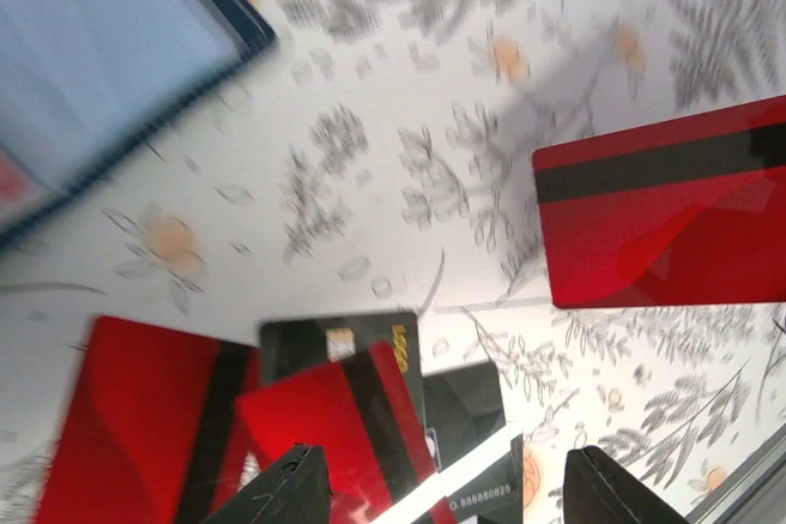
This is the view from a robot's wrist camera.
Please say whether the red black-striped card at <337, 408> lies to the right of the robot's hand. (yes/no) No.
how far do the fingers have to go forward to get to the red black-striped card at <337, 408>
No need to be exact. 7 cm.
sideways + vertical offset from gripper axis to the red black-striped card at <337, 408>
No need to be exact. Left 4 cm, then down 4 cm.
